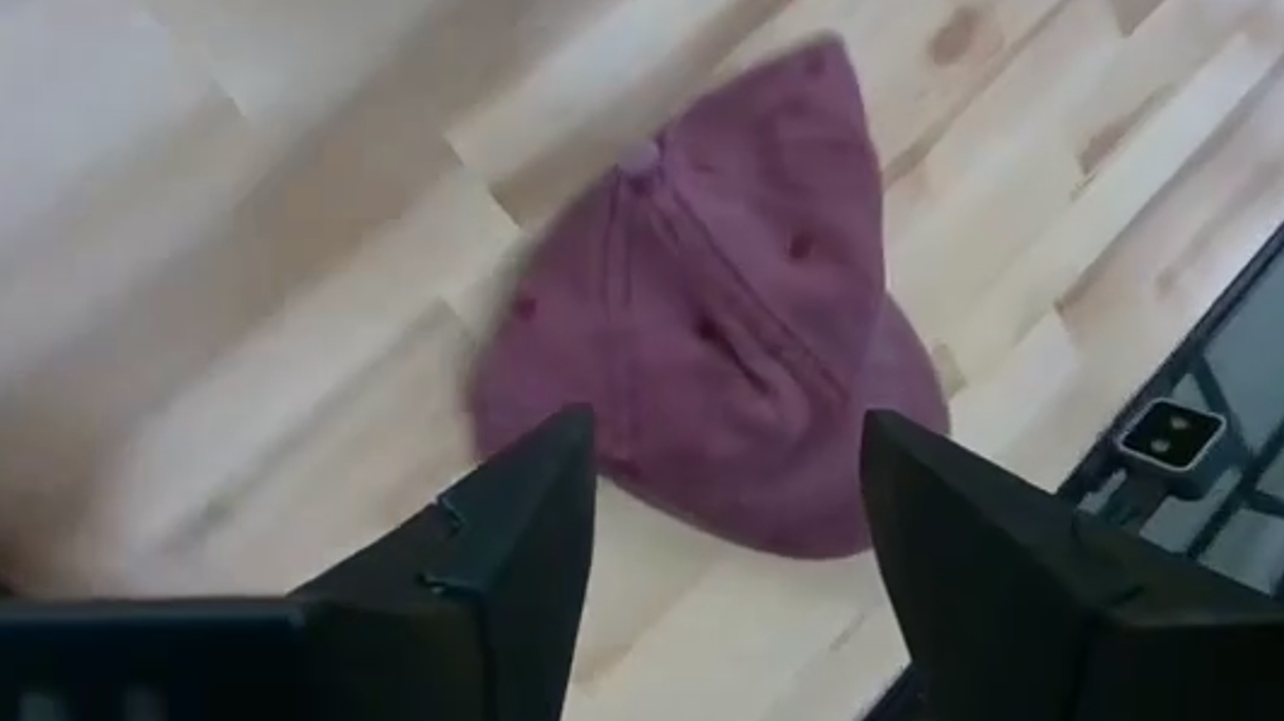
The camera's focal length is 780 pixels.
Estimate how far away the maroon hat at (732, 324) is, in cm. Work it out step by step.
Actual span ≈ 16.1 cm
Opposite edges: (472, 396), (884, 283)
Apparent span = √((884 − 472)² + (396 − 283)²) = 427 px
Distance = focal length × actual span / apparent span = 780 × 16.1 / 427 = 29.4 cm
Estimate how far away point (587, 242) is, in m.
0.29
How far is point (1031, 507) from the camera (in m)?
0.07
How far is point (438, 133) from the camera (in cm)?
28.9
